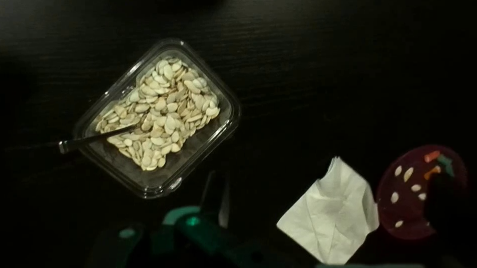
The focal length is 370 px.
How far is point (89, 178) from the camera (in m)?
0.526
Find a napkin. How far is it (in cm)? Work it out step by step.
Pixel: (330, 221)
Endpoints: (306, 249), (365, 181)
Apparent span = √((365 − 306)² + (249 − 181)²) = 90 px
True span ≈ 15.0 cm
Distance = focal length × true span / apparent span = 370 × 15.0 / 90 = 61.7 cm
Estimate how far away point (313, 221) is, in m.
0.598
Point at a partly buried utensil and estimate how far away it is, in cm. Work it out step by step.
Pixel: (67, 146)
Endpoints: (59, 148), (132, 130)
Apparent span = √((132 − 59)² + (148 − 130)²) = 75 px
True span ≈ 9.9 cm
Distance = focal length × true span / apparent span = 370 × 9.9 / 75 = 48.8 cm
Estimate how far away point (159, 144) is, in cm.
51.9
